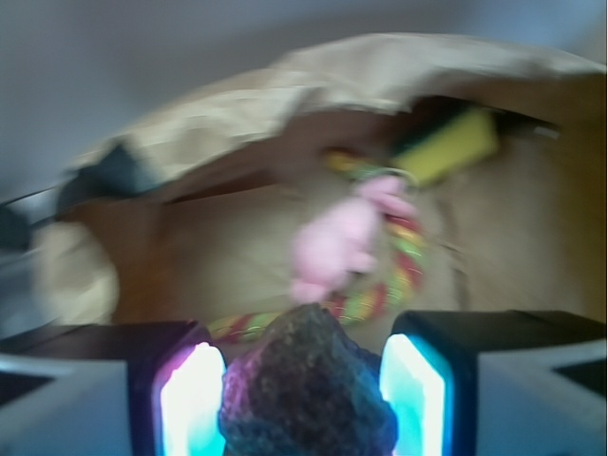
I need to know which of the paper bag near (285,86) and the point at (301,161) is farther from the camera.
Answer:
The point at (301,161).
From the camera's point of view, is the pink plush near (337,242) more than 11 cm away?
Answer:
Yes.
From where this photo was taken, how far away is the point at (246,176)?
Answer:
20.8 cm.
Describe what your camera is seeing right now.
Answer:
A blurry view into what looks like a brown paper bag holding a pink animal-shaped toy, a twisted multicoloured rope and a yellow and dark block, with a dark, rough, rounded object between my gripper's glowing fingers in front.
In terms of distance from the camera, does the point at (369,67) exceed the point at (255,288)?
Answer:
No.
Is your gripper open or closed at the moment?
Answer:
Partly open, around a dark object
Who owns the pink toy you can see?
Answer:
I can't tell from the photo who owns it.
